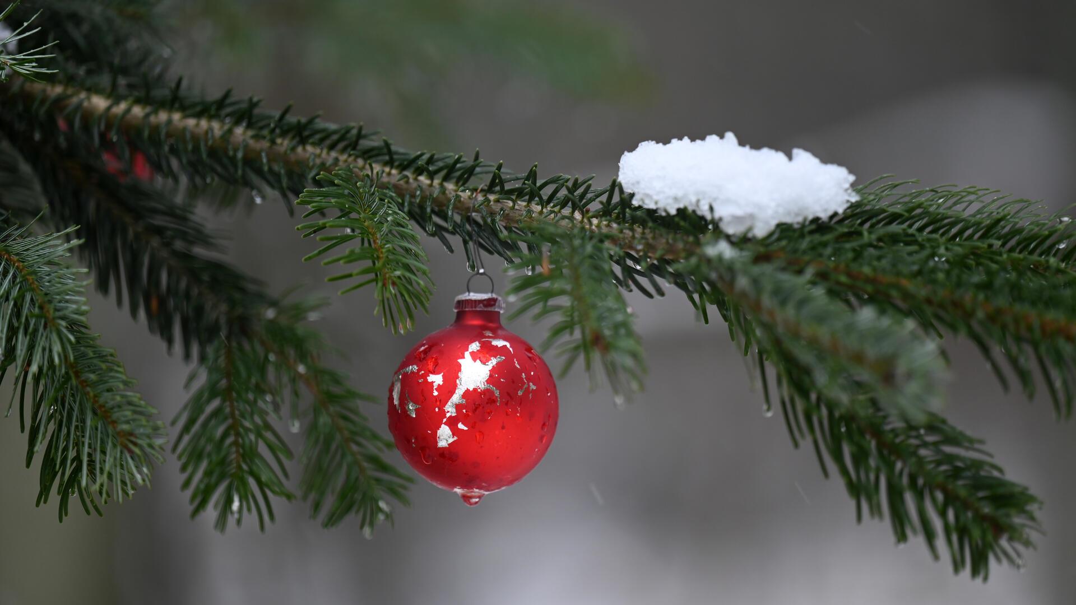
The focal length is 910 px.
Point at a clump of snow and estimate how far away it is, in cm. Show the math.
Location: (735, 182)
Edges: (621, 171), (858, 197)
Size in pixels = sqrt((858 - 621)^2 + (197 - 171)^2) = 238 px
Real size ≈ 7.4 cm
Depth = focal length * real size / size in pixels = 910 * 7.4 / 238 = 28.3 cm
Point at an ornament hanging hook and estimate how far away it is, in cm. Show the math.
Location: (478, 259)
Edges: (471, 214), (490, 293)
Size in pixels = sqrt((490 - 471)^2 + (293 - 214)^2) = 81 px
Real size ≈ 3.1 cm
Depth = focal length * real size / size in pixels = 910 * 3.1 / 81 = 34.8 cm
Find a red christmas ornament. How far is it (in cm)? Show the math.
Location: (472, 403)
Edges: (468, 504), (477, 295)
Size in pixels = sqrt((477 - 468)^2 + (504 - 295)^2) = 209 px
Real size ≈ 7.3 cm
Depth = focal length * real size / size in pixels = 910 * 7.3 / 209 = 31.8 cm
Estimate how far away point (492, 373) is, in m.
0.31
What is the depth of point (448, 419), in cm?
31.1
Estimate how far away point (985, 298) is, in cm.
24.1
